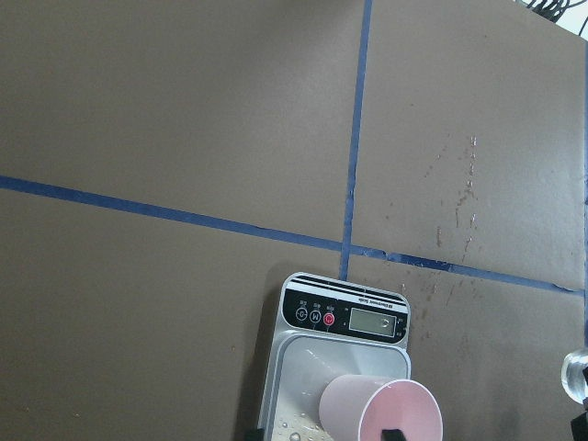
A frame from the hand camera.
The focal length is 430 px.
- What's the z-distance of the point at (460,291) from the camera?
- 508 millimeters
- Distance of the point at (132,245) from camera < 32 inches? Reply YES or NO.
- YES
